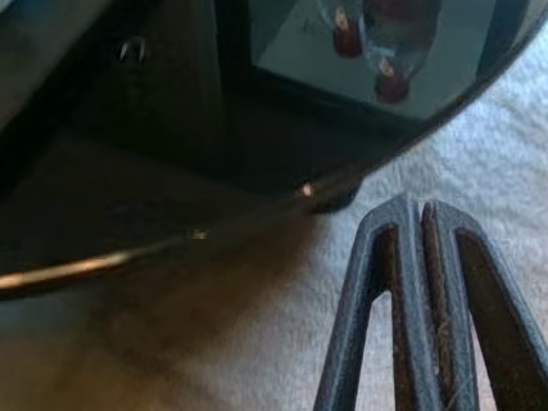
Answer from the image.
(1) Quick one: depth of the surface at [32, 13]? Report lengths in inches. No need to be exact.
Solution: 20 inches.
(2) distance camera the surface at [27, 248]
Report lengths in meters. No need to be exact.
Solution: 0.40 meters.
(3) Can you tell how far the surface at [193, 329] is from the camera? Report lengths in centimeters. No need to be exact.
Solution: 87 centimeters.
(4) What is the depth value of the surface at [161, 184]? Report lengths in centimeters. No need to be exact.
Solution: 43 centimeters.
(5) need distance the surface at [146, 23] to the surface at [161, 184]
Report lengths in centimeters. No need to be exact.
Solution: 12 centimeters.
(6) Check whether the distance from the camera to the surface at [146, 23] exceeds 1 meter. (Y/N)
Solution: N.
